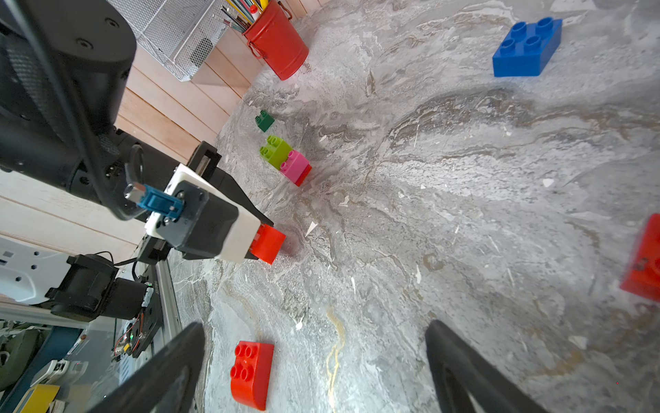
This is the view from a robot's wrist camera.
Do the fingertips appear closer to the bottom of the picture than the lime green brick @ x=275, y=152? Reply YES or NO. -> YES.
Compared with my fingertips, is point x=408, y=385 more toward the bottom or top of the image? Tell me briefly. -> Point x=408, y=385 is closer to the bottom edge than the fingertips.
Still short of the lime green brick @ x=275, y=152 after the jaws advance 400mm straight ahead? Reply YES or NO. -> NO.
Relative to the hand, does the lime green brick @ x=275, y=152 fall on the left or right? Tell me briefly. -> In this image, the lime green brick @ x=275, y=152 sits on the gripper's left.
